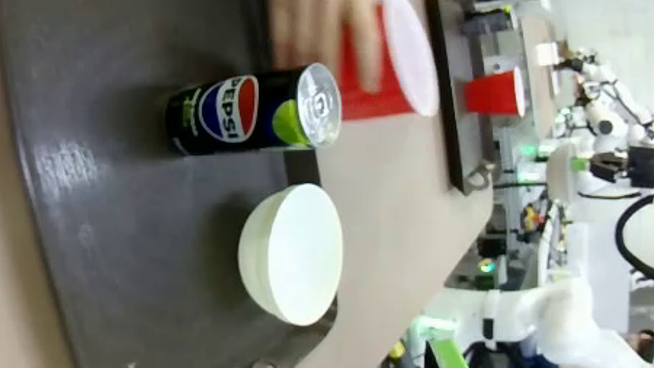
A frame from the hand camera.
How wide should I open the fingers to get around the can? Use cm. Leave out the unit.
4.5
So how long's the can? Use cm. Leave out the unit.
11.8
Give me the depth of the can. Use cm. Leave out the unit.
30.1
depth of the white bowl seen at (291, 249)
Use cm. Leave out the unit.
39.8
